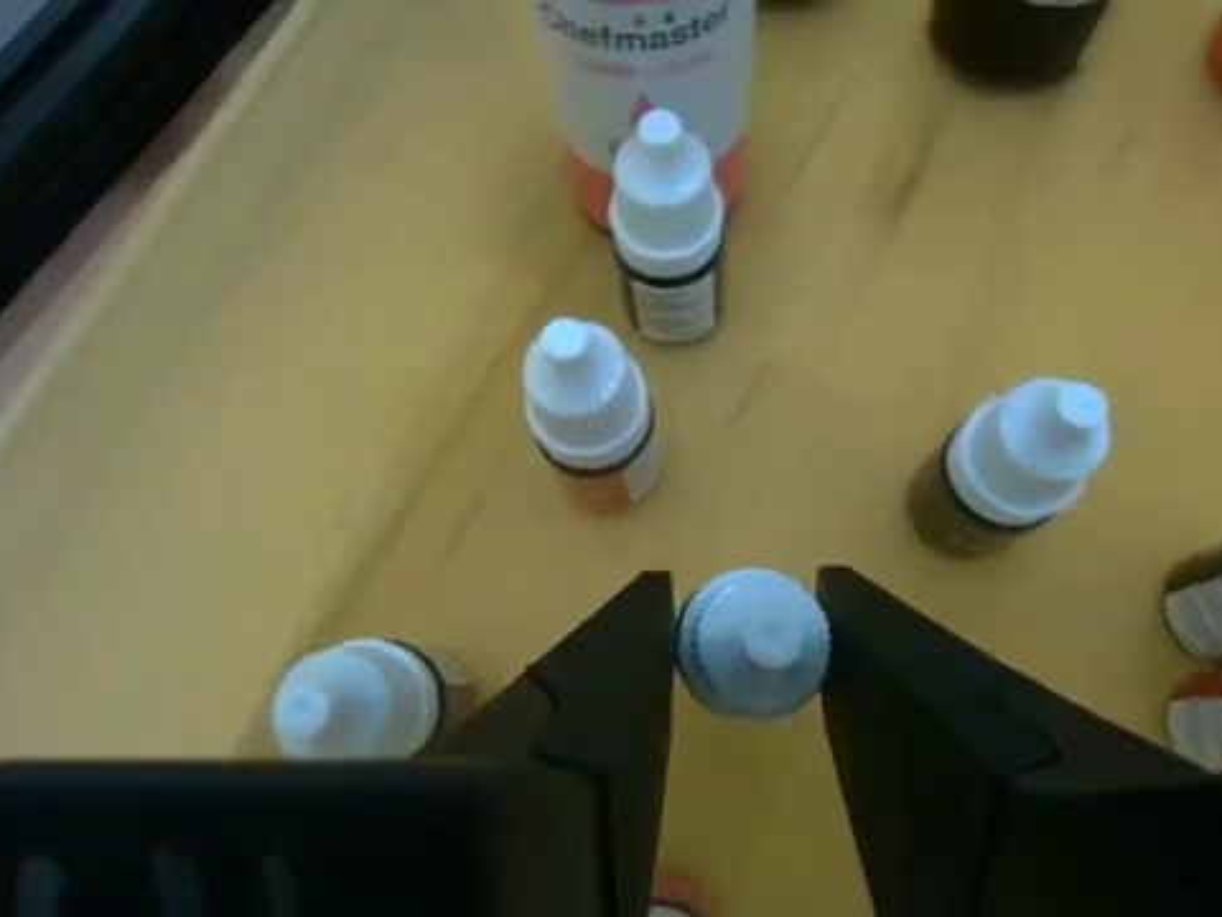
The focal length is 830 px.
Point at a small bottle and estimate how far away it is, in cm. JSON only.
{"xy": [1006, 475], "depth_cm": 10.3}
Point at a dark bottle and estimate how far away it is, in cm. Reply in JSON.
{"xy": [1011, 42], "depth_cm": 15.8}
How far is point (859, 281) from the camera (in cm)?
15.4
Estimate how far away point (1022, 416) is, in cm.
10.1
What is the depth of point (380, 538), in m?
0.14
